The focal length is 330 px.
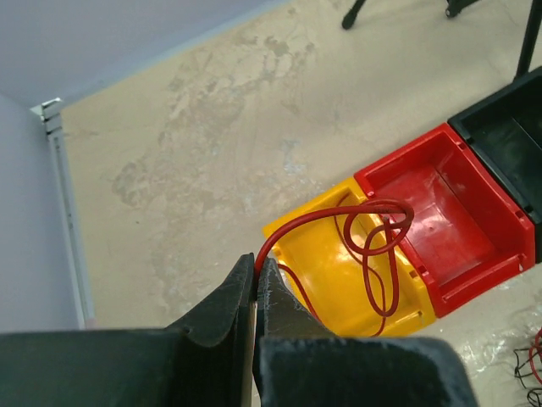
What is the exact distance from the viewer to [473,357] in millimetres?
371

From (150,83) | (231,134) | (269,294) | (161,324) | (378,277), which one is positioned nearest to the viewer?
(269,294)

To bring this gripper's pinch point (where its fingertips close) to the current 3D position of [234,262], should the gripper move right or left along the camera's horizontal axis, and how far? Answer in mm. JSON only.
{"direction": "left", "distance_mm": 50}

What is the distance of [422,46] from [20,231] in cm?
65.6

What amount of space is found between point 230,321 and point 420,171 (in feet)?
1.356

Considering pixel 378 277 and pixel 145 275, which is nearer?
pixel 378 277

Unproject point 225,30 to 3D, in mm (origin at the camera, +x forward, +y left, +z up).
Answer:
(560, 87, 299)

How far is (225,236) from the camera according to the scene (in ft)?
1.529

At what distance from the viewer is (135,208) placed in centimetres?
50.7

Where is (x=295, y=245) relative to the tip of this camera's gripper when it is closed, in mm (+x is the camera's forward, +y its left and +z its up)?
(289, -34, -27)

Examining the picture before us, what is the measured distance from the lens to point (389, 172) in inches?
15.65

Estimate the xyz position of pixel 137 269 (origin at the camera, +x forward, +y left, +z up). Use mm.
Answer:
(480, 203, -92)

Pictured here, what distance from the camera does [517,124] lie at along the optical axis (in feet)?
1.378

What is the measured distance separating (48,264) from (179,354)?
0.593 meters

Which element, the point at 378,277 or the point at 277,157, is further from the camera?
the point at 277,157

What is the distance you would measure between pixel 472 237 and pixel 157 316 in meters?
0.425

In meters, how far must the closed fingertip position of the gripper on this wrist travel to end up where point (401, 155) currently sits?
0.277

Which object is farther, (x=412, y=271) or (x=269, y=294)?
(x=412, y=271)

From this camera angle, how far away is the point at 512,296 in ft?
1.243

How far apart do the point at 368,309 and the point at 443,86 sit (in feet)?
1.060

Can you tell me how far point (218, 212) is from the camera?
1.566ft

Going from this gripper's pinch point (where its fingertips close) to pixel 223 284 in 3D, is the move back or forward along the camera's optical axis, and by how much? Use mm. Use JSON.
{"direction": "back", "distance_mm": 44}

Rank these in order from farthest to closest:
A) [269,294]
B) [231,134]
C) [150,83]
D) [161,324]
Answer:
[150,83], [231,134], [161,324], [269,294]

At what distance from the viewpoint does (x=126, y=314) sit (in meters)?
0.466

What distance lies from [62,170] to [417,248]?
1.904ft

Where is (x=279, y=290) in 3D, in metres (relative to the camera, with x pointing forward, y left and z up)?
(0.099, -0.001, -0.025)

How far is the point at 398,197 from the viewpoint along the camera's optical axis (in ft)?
1.412
